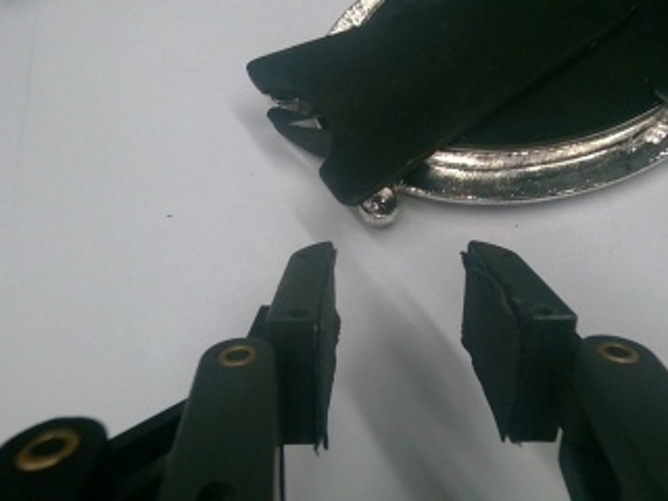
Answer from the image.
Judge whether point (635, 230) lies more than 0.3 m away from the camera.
no
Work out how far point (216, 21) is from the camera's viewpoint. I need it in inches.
7.5 in
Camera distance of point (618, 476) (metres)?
0.048 m
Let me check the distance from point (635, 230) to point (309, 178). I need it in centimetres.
10.0 cm
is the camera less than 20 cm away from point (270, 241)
yes
